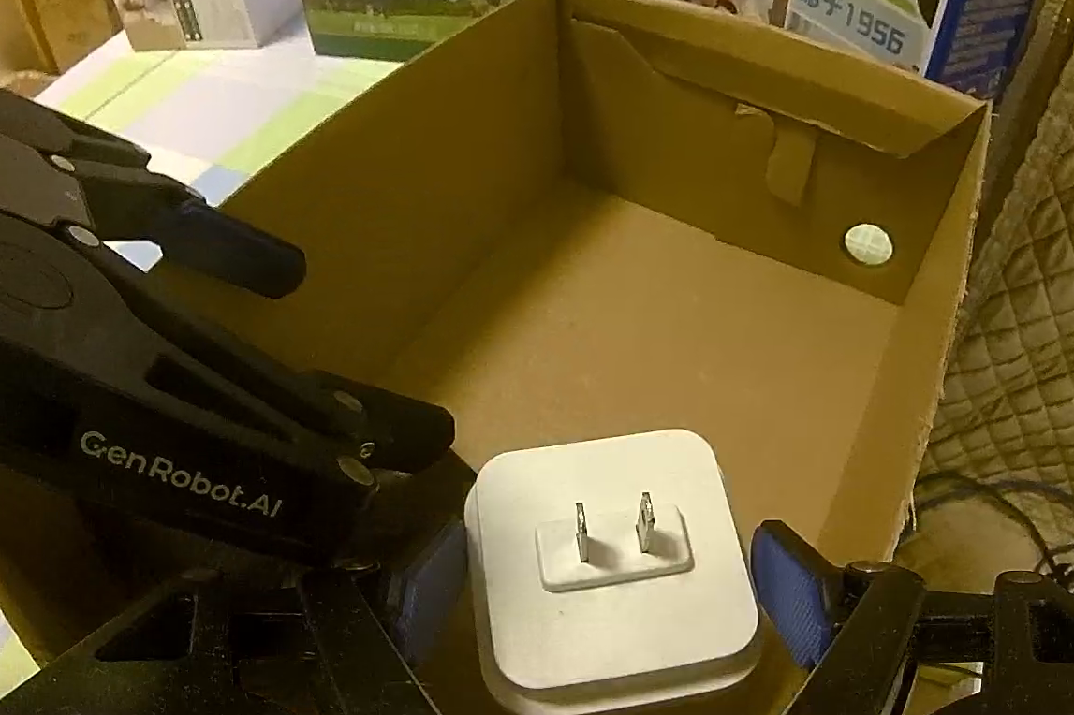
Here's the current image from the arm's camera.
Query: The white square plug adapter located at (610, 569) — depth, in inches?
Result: approx. 5.0 inches
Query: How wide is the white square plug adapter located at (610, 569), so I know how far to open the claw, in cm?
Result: approx. 5.2 centimetres
